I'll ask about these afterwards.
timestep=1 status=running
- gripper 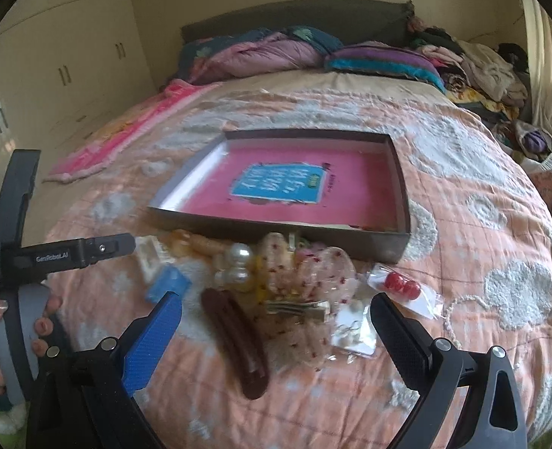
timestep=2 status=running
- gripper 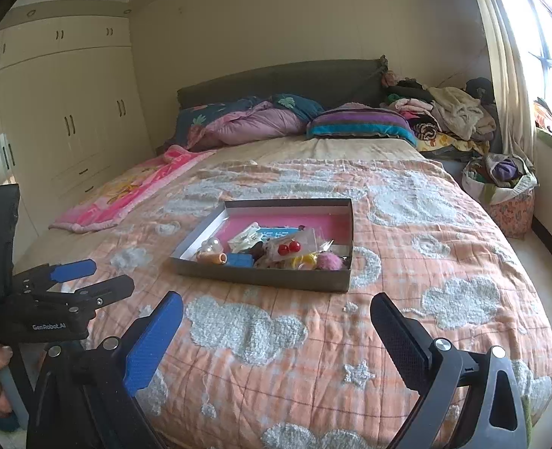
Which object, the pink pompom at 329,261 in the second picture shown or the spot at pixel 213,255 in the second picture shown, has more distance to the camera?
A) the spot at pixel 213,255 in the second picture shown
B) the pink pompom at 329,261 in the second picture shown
A
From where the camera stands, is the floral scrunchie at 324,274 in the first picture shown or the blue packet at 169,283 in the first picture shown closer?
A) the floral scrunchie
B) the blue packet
A
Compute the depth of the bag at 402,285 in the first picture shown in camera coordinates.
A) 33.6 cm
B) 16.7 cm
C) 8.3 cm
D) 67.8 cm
B
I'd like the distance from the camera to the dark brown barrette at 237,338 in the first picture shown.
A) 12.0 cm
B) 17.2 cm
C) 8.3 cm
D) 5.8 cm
B
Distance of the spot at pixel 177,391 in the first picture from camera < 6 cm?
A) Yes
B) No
B
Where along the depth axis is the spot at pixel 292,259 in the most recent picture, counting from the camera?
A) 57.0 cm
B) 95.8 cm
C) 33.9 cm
C
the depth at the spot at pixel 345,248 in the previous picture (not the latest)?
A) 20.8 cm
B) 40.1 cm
A
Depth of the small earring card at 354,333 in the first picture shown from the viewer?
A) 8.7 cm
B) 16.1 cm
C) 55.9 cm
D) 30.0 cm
B
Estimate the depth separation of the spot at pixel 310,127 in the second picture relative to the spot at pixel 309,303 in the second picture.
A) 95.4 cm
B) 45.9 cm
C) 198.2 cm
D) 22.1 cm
A
